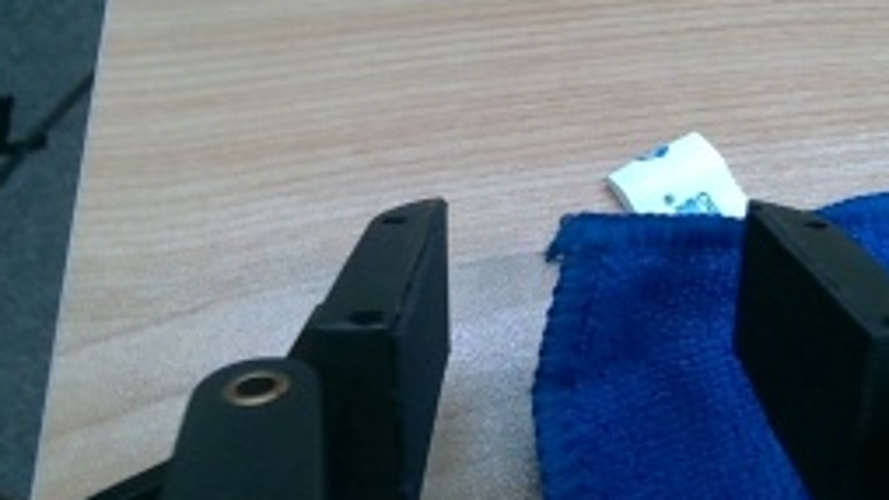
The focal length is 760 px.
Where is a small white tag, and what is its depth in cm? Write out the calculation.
Location: (677, 180)
Opposite edges: (621, 171), (729, 175)
Apparent size = √((729 - 621)² + (175 - 171)²) = 108 px
Real size ≈ 2.0 cm
Distance = focal length · real size / apparent size = 760 · 2.0 / 108 = 14.1 cm
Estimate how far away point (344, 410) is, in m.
0.072
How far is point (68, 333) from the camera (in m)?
0.123
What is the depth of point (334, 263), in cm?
13.1
